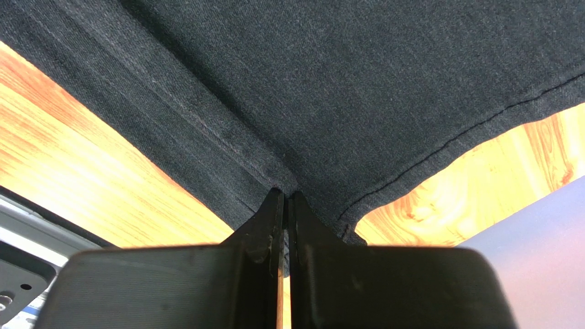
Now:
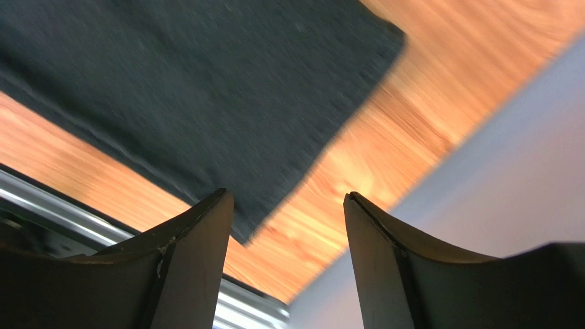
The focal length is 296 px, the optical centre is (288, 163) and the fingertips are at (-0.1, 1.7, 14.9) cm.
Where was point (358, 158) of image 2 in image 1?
[463, 178]
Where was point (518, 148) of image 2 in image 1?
out of view
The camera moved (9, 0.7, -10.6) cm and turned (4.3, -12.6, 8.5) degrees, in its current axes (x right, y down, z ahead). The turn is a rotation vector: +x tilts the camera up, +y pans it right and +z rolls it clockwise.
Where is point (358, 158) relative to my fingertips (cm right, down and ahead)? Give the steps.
In image 1: (463, 178)
Lens distortion: small
Corrected for the turn = (463, 178) rotated by (-4.3, 12.6, -8.5) degrees = (569, 169)
Shift in x = 569 - 358 = 211 px
Pixels from centre = 569 - 288 = 281 px
Depth = (focal length * move right - pixels from centre * move ahead) / shift = (296 * 9 - 281 * (-10.6)) / 211 = (2664 - (-2978.6)) / 211 = 5642.6 / 211 = 26.7 cm
Right of the camera = (x - centre x) * depth / focal length = (358 - 288) * 26.7 / 296 = 6.3 cm
Down from the camera = (y - centre y) * depth / focal length = (158 - 163) * 26.7 / 296 = -0.5 cm
From the fingertips = (right, down, depth) - fingertips = (6.3, -0.5, 26.7) - (-0.1, 1.7, 14.9) = (6.4, -2.2, 11.8) cm
Between the fingers? no
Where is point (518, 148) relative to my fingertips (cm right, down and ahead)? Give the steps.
In image 1: out of view, so can't triangulate
Estimated depth ≈ 24.2 cm
Right of the camera ≈ 19.1 cm
Down from the camera ≈ -1.3 cm
From the fingertips = (right, down, depth) - fingertips = (19.1, -1.3, 24.2) - (-0.1, 1.7, 14.9) = (19.2, -3.0, 9.3) cm
Between the fingers? no
